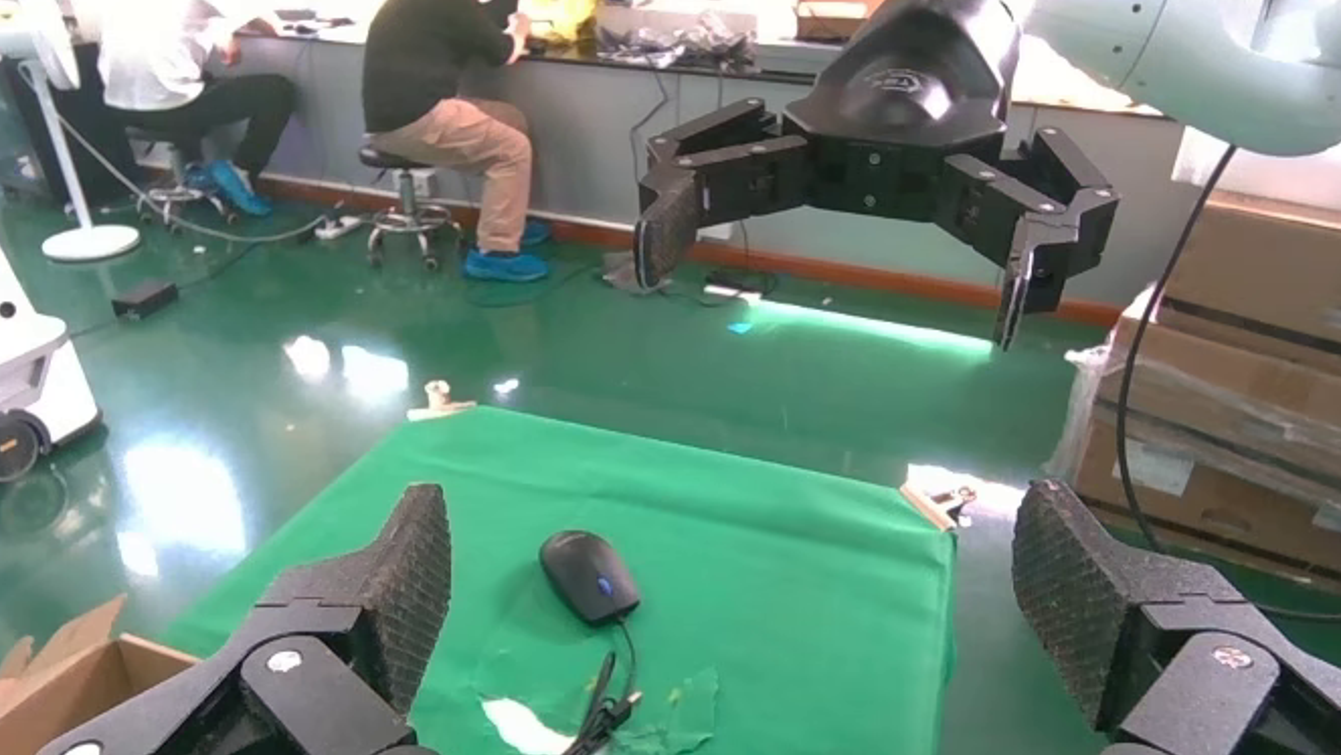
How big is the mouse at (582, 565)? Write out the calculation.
Physical size ≈ 8.9 cm
Opposite edges: (560, 532), (617, 618)
Size in pixels = √((617 - 560)² + (618 - 532)²) = 103 px
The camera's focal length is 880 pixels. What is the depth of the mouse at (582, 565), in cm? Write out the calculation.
Distance from the camera = focal length × physical size / size in pixels = 880 × 8.9 / 103 = 76.0 cm
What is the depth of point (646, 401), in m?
2.619
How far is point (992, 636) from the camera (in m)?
1.870
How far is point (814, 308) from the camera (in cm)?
319.2
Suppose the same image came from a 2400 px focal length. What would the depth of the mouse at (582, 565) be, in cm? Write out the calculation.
Distance from the camera = focal length × physical size / size in pixels = 2400 × 8.9 / 103 = 207.4 cm
